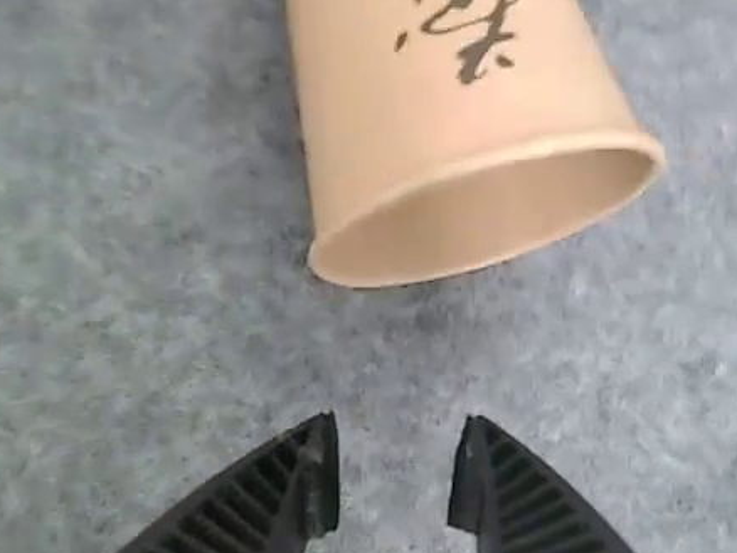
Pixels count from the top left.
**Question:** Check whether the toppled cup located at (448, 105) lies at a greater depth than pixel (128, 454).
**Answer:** No

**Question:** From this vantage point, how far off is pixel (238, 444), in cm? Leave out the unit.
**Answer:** 17.6

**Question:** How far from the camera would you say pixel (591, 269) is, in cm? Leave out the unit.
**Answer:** 21.4

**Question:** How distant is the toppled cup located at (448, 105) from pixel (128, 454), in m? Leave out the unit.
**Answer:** 0.103

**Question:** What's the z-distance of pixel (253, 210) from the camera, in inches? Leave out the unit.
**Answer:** 7.4

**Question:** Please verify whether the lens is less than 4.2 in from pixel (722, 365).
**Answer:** No

